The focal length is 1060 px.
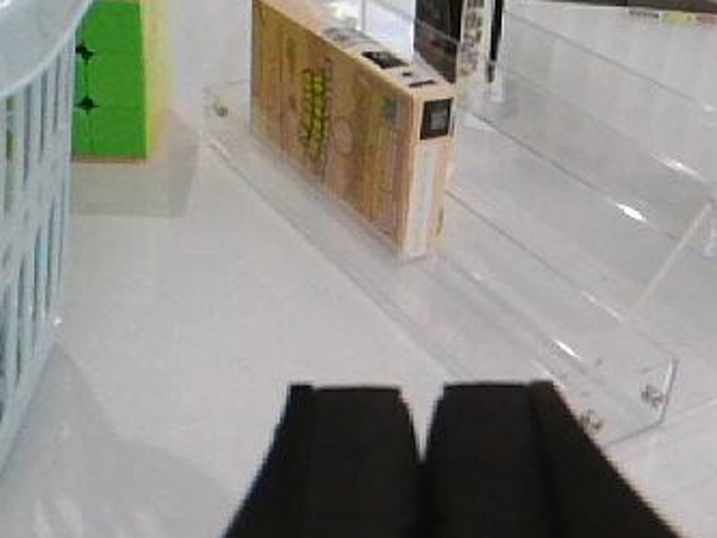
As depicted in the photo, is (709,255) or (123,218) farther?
(123,218)

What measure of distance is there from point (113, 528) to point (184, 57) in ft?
1.372

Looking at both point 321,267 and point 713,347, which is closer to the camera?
point 713,347

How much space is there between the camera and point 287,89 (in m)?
0.545

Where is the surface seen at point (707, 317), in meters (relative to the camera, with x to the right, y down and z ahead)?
(0.158, 0.022, 0.478)

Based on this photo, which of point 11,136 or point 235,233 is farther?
point 235,233

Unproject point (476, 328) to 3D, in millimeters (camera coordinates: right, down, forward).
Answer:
(51, 25, 457)

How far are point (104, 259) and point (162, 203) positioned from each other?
0.058m

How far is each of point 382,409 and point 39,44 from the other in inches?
6.30

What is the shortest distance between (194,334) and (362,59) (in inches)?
5.77

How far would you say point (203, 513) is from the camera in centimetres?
35.8

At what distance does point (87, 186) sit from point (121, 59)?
0.067 metres

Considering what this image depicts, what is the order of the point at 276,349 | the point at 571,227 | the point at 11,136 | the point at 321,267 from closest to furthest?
1. the point at 11,136
2. the point at 276,349
3. the point at 321,267
4. the point at 571,227

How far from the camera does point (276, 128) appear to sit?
22.25 inches

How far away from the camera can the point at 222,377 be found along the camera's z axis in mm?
419

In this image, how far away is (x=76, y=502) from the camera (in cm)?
35.9

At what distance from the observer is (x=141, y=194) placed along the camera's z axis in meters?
0.539

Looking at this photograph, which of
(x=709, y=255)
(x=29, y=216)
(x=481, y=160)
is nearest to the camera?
(x=29, y=216)

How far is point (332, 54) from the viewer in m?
0.500

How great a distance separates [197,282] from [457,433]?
0.377 metres

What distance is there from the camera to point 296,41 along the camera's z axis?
52.8 cm

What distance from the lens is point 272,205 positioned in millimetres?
538

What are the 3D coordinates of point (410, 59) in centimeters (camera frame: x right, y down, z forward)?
(2.4, -9.8, 49.0)
